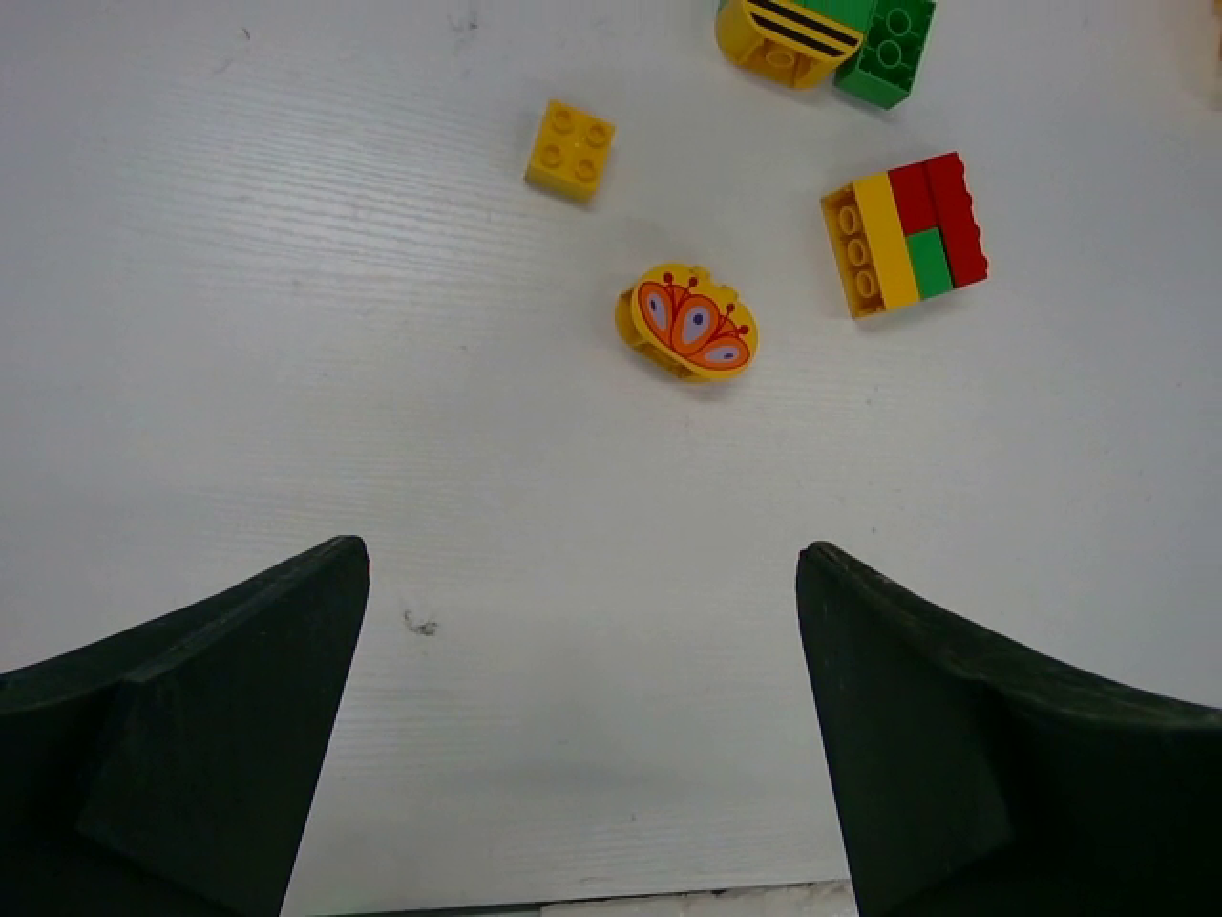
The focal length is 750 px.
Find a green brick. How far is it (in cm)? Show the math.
Position in the image: (927, 253)
Opposite edges: (921, 233), (939, 294)
Span in pixels = sqrt((939 - 921)^2 + (294 - 233)^2) = 64 px
Actual span ≈ 3.0 cm
Distance from the camera = focal length * actual span / span in pixels = 750 * 3.0 / 64 = 35.2 cm
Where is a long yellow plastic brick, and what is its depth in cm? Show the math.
Position in the image: (875, 201)
Opposite edges: (869, 178), (904, 307)
Span in pixels = sqrt((904 - 869)^2 + (307 - 178)^2) = 134 px
Actual span ≈ 6.2 cm
Distance from the camera = focal length * actual span / span in pixels = 750 * 6.2 / 134 = 34.7 cm
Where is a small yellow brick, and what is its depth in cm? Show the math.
Position in the image: (569, 153)
Opposite edges: (557, 191), (583, 113)
Span in pixels = sqrt((583 - 557)^2 + (191 - 113)^2) = 82 px
Actual span ≈ 3.5 cm
Distance from the camera = focal length * actual span / span in pixels = 750 * 3.5 / 82 = 32.0 cm
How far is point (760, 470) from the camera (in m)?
0.38
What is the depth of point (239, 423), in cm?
31.9
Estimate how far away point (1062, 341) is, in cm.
41.1
